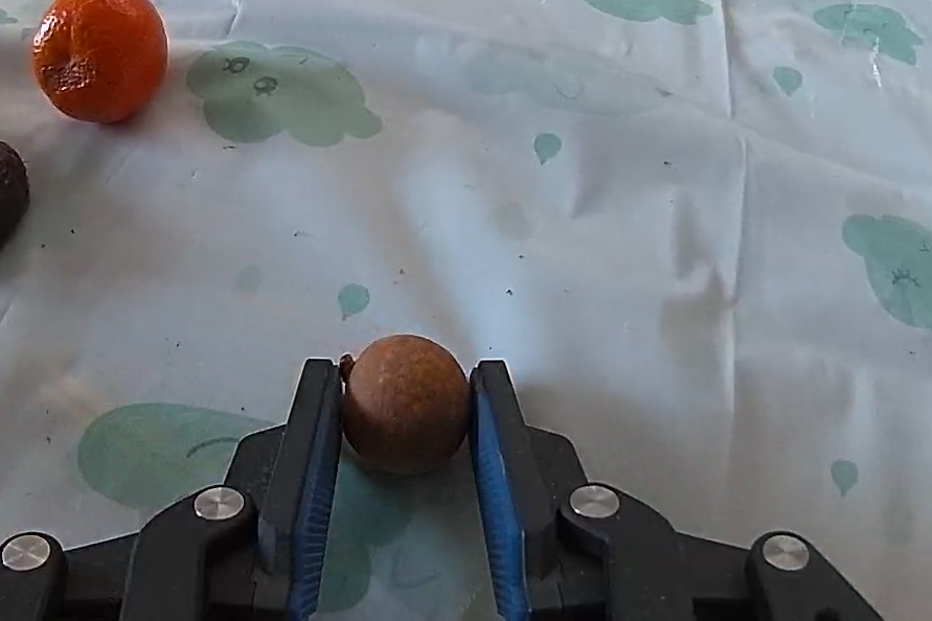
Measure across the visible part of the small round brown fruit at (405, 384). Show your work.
Real size ≈ 2.6 cm
Edges: (405, 334), (405, 476)
Size in pixels = 476 − 334 = 142 px
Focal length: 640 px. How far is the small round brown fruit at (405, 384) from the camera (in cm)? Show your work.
Depth = focal length × real size / size in pixels = 640 × 2.6 / 142 = 11.7 cm
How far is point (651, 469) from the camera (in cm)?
11.6
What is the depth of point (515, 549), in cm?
7.2
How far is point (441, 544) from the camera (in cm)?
11.0
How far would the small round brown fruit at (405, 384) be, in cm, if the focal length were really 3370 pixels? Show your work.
Depth = focal length × real size / size in pixels = 3370 × 2.6 / 142 = 61.7 cm
